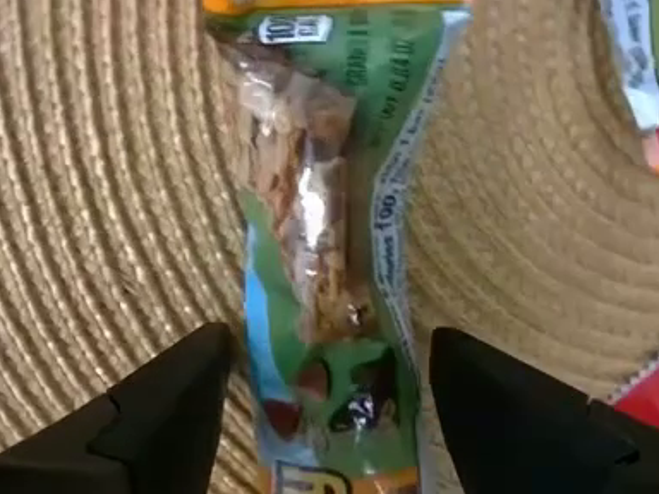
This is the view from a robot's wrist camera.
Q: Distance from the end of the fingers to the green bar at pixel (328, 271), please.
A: 28 mm
